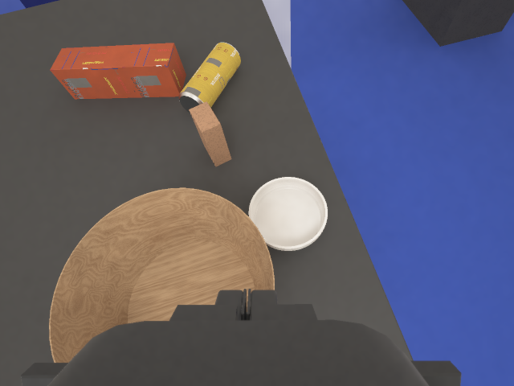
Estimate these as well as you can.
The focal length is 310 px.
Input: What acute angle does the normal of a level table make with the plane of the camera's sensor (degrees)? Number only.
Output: 61
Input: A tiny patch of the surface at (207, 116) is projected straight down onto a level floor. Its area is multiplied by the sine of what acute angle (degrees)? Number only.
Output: 90
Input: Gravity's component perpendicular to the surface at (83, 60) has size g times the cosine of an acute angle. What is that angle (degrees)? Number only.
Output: 0
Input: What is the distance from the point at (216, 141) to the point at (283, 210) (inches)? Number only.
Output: 5
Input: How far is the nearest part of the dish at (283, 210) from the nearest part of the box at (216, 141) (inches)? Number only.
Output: 3
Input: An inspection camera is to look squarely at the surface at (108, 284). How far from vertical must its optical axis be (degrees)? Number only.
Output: 73
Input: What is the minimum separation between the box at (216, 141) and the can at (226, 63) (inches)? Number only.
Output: 2
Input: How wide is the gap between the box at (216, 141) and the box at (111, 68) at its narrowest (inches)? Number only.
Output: 5
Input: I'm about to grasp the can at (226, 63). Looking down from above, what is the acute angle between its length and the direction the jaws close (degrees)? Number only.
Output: 64
